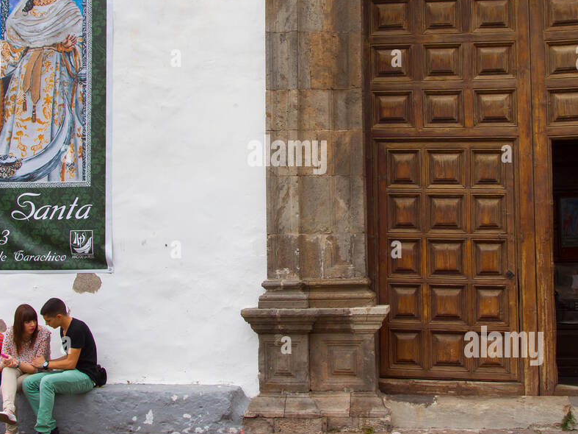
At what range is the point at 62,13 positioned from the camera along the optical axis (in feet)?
24.6

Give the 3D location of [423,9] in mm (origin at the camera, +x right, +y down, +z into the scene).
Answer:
(1129, -1736, 7381)

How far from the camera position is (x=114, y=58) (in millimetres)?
7431

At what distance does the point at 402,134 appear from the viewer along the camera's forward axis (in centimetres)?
735

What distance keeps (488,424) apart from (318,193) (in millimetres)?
2246

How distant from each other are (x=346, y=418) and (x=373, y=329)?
0.71 meters

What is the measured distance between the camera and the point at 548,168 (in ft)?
23.6

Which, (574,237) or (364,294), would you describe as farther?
(574,237)

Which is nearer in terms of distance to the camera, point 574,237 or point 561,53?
point 561,53

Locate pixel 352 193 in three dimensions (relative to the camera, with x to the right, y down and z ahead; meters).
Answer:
(0.51, -0.19, 7.12)

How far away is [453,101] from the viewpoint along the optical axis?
24.0 ft

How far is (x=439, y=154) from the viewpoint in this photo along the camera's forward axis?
7334 millimetres

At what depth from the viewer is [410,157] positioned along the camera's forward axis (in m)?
7.36

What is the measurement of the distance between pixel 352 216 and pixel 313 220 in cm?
32

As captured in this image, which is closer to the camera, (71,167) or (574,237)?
(71,167)

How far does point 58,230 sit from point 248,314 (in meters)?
1.81

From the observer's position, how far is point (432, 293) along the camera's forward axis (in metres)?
7.34

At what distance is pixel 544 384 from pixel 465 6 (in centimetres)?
316

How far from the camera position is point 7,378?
23.0 ft

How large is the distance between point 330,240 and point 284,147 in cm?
84

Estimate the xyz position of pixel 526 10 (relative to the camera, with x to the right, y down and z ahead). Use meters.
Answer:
(1.96, -1.70, 7.25)
